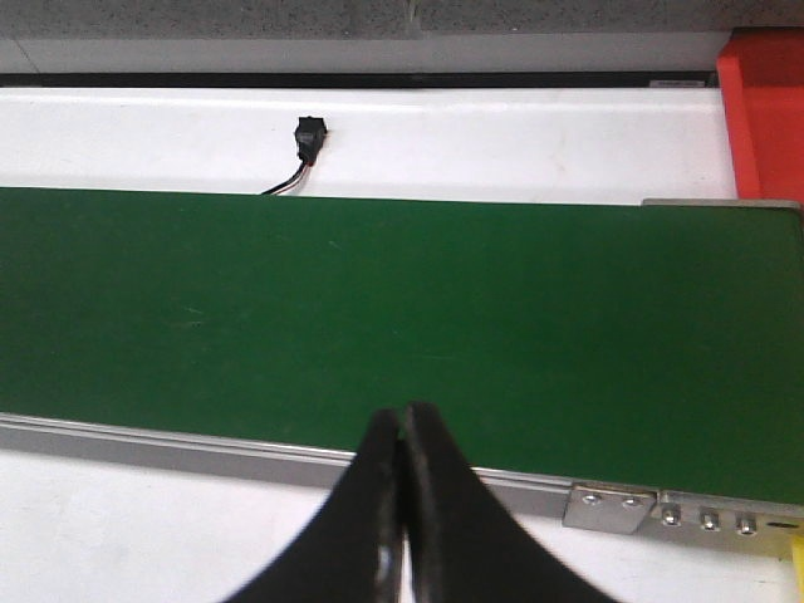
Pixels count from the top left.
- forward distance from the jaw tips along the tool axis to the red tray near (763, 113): 14.0 inches
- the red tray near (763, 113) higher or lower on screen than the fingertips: higher
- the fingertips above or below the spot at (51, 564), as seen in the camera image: above
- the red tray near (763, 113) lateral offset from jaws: right 9.8 inches
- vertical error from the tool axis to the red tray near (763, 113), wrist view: up 1.2 inches
